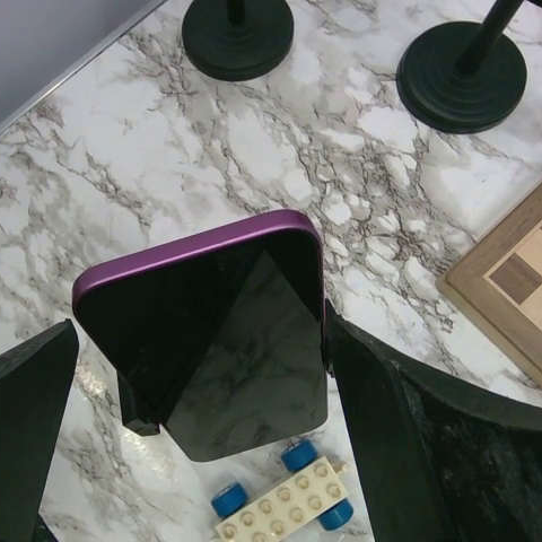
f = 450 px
[request] Give the along-axis distance from the fingertip plane to the phone stand at (462,72).
A. 0.200 m B. 0.313 m
[reply] B
[request] does the gripper need to shift left to line up with the phone stand at (462,72)
A. Yes B. No
[reply] B
